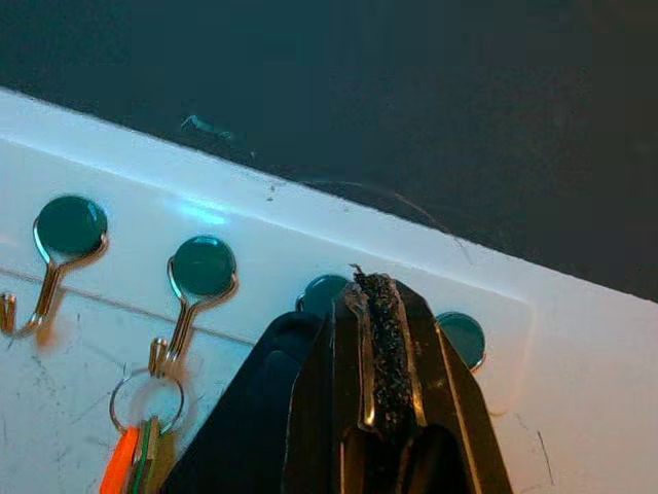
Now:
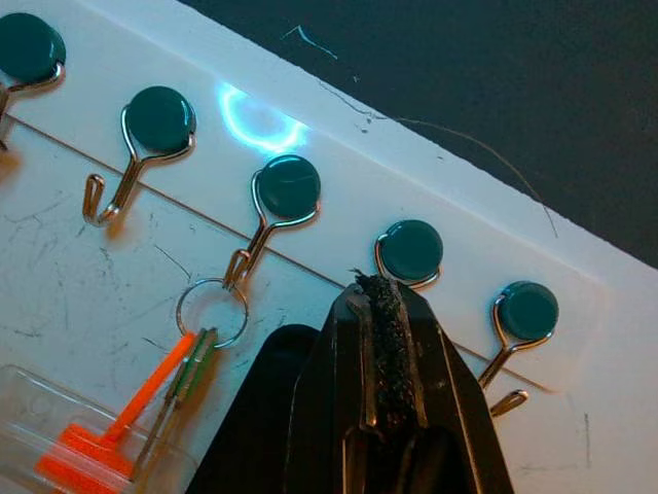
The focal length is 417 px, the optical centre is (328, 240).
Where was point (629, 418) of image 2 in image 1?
[579, 426]
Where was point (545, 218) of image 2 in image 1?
[457, 248]
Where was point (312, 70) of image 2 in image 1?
[211, 152]
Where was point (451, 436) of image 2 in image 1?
on the gripper
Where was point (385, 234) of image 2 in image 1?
[304, 292]
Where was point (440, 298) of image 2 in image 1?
hidden
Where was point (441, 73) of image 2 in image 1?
[333, 133]
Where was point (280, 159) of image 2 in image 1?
[189, 242]
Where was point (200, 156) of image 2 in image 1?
[116, 252]
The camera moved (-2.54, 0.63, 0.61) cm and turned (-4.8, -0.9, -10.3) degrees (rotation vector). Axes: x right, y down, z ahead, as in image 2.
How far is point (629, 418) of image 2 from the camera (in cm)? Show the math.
Same point in image 1: (579, 426)
Lens distortion: small
With the camera's turn undone = (579, 426) rotated by (4.8, 0.9, 10.3) degrees = (545, 428)
Shift in x = 545 - 629 = -84 px
Pixels from centre = 545 - 328 = 217 px
Depth = (focal length × move right - pixels from centre × move ahead) / shift = (417 × (-2.54) - 217 × 0.61) / (-84) = (-1059.18 - 132.37) / (-84) = -1191.55 / (-84) = 14.2 cm
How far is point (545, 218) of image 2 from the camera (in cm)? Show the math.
Same point in image 1: (457, 248)
Lens distortion: small
With the camera's turn undone = (457, 248) rotated by (4.8, 0.9, 10.3) degrees = (464, 237)
Shift in x = 464 - 545 = -81 px
Pixels from centre = 464 - 328 = 136 px
Depth = (focal length × move right - pixels from centre × move ahead) / shift = (417 × (-2.54) - 136 × 0.61) / (-81) = (-1059.18 - 82.96) / (-81) = -1142.14 / (-81) = 14.1 cm
